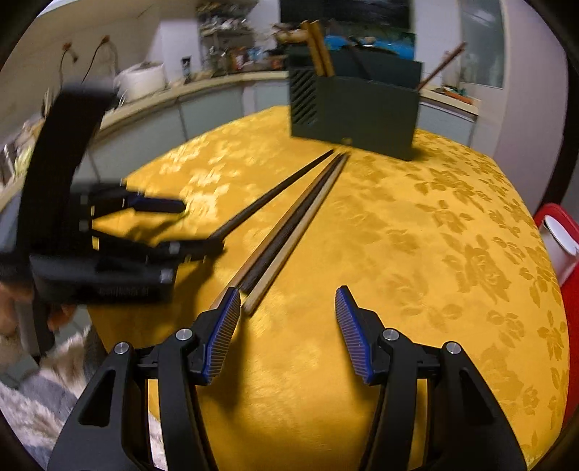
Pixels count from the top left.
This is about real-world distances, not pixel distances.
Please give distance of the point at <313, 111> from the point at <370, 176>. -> roughly 15.3 centimeters
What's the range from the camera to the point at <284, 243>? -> Depth: 17.1 centimeters.
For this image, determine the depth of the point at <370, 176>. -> Maybe 25.6 centimeters.
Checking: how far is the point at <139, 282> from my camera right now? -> Its depth is about 9.0 centimeters.
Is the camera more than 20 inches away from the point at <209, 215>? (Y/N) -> N
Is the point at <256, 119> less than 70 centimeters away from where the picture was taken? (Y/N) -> Y
